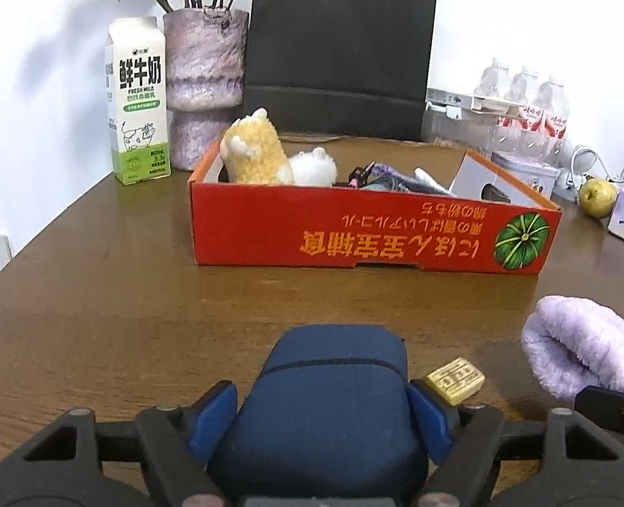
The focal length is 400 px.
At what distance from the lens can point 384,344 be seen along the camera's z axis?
15.4cm

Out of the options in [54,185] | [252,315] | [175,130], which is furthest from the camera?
[54,185]

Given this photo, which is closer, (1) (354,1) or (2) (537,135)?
(1) (354,1)

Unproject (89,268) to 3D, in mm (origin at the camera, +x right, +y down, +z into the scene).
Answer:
(-192, 10, 309)

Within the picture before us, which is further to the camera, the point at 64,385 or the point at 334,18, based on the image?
the point at 334,18

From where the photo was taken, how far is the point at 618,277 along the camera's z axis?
371 mm

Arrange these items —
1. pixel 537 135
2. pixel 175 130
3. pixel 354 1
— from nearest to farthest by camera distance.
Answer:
pixel 354 1, pixel 175 130, pixel 537 135

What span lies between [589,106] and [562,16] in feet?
0.631

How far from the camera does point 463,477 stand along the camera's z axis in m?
0.063

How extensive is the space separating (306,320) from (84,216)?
0.307 m

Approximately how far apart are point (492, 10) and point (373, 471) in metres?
0.732

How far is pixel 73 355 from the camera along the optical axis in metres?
0.216

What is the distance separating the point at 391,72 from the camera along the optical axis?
0.512m

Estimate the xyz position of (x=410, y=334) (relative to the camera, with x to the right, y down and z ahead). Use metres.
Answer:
(0.066, 0.054, 0.261)

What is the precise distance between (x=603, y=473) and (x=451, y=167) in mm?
517

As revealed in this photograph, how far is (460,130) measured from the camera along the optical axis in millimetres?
552

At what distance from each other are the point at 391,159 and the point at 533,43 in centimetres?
40.2

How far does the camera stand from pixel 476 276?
0.338m

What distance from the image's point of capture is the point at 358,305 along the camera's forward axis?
0.289m

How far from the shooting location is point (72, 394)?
19.0 cm

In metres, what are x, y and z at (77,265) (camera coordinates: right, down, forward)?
(-0.207, 0.006, 0.314)

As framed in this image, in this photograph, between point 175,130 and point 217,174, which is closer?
point 217,174

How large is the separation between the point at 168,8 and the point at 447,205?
0.459 metres
